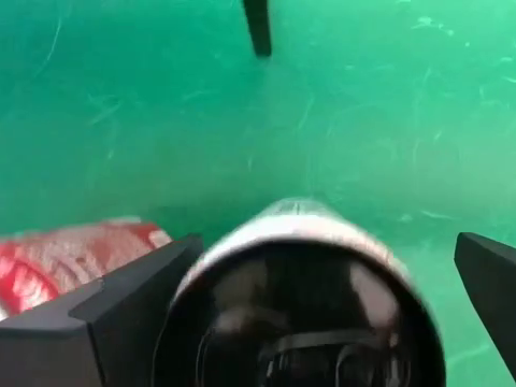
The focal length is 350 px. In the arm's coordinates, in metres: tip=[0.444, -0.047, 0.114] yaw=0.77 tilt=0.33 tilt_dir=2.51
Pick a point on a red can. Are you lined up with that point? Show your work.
Red can: at (55, 263)
Where the gripper would land: (341, 253)
Gap right in the picture ~ -0.105 m
Gap up in the picture ~ -0.009 m
Picture right, in the arm's axes = (cos(yaw), sin(yaw)) = (cos(0.77), sin(0.77)) = (0.718, 0.696)
Picture up, in the arm's axes = (-sin(yaw), cos(yaw)) = (-0.696, 0.718)
Move = gap right * picture right + gap up * picture up = -0.105 * (0.718, 0.696) + (-0.009) * (-0.696, 0.718) = (-0.069, -0.080) m
New position = tip + move = (0.444, -0.047) + (-0.069, -0.080) = (0.375, -0.127) m
Distance to move = sqrt((-0.069)**2 + (-0.080)**2) = 0.106 m
Lined up (within 0.02 m)? 0.106 >= 0.02, so no
